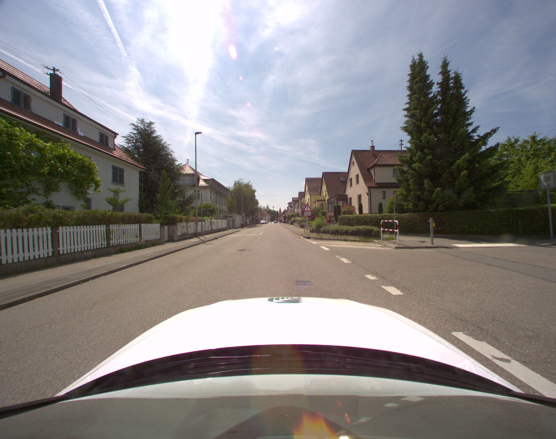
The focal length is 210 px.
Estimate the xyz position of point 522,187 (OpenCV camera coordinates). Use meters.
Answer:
(17.23, -2.20, 14.90)

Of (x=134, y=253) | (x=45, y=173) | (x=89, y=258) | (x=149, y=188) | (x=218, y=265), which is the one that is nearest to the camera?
(x=218, y=265)

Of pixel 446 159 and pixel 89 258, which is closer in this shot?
pixel 89 258

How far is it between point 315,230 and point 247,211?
3249cm

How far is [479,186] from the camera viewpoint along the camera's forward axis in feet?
40.5

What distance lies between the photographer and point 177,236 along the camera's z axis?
16.2 metres

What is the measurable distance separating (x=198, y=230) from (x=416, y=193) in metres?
19.0

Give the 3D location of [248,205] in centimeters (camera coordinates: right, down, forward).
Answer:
(-797, -310, 4959)

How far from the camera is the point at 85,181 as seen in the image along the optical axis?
12.8 metres

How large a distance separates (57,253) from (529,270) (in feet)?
48.3

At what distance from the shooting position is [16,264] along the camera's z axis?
20.8 ft

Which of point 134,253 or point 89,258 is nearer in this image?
point 89,258

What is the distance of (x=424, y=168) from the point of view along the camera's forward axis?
13.4m

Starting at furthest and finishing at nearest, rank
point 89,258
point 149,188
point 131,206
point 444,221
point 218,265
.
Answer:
point 149,188, point 131,206, point 444,221, point 89,258, point 218,265

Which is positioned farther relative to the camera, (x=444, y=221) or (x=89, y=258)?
(x=444, y=221)

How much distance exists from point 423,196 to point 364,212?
8569 millimetres

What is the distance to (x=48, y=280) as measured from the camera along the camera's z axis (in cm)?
556

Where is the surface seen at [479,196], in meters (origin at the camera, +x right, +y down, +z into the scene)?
(11.98, -1.29, 12.58)

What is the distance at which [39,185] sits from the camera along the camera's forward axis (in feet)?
34.7

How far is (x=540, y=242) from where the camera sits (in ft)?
32.1

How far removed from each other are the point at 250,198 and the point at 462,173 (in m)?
42.4

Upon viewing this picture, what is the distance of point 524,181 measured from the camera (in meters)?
15.1

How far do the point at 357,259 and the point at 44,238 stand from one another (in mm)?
10984
